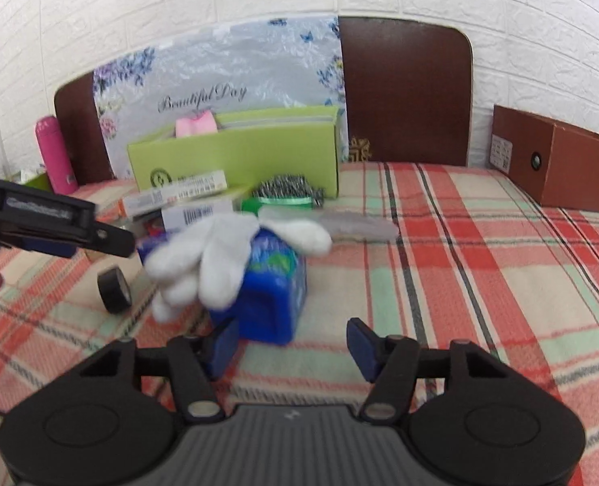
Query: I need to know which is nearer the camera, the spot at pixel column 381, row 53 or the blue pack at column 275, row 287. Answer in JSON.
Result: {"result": "blue pack at column 275, row 287"}
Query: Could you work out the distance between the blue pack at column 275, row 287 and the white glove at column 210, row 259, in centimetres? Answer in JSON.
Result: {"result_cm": 4.1}
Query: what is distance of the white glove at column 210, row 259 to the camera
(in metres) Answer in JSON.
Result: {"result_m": 0.135}
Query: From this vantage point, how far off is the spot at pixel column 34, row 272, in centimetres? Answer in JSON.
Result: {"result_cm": 27.0}
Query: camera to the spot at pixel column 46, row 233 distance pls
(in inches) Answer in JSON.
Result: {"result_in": 4.8}
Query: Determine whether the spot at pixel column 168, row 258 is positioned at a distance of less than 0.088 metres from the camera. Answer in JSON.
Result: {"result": false}
